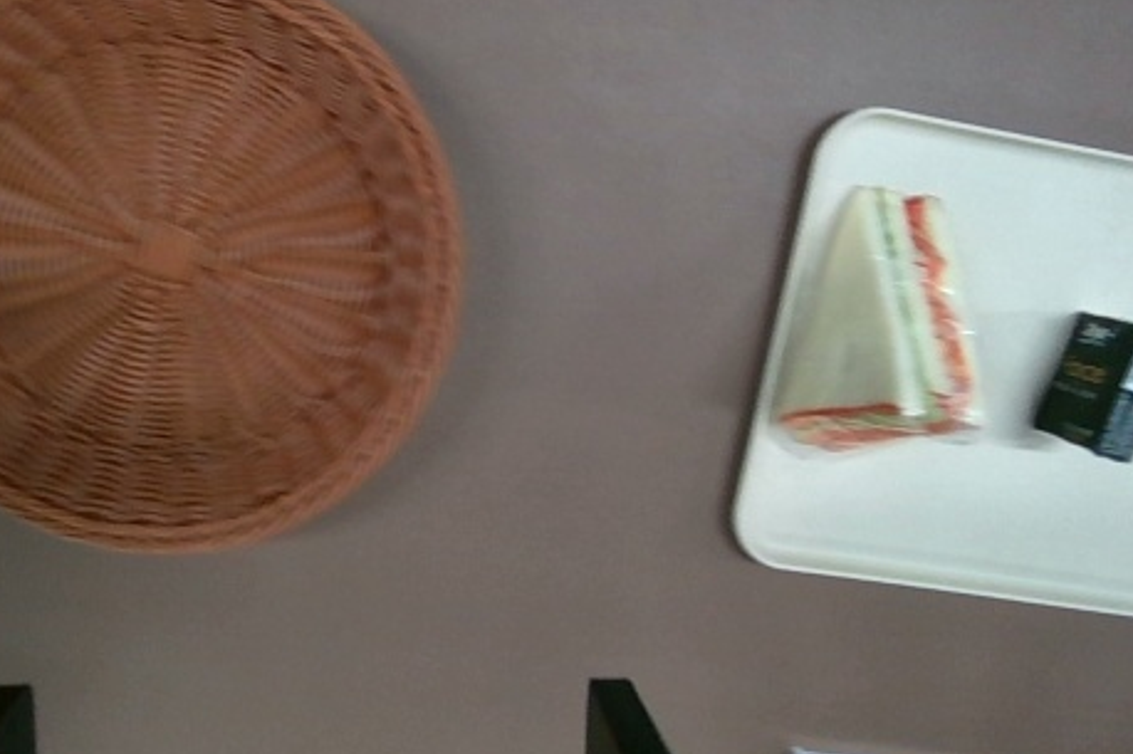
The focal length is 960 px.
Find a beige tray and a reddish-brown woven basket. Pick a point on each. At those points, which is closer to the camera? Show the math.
Beige tray: pixel (1035, 520), depth ≈ 56.9 cm
Reddish-brown woven basket: pixel (152, 241), depth ≈ 49.6 cm
Compare the depths: 49.6 < 56.9
Answer: reddish-brown woven basket
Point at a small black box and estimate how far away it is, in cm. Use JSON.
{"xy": [1109, 386], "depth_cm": 51.1}
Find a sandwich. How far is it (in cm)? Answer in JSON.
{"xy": [876, 337], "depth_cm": 47.3}
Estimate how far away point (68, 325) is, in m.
0.499
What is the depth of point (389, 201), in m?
0.487
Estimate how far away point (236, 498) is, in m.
0.491
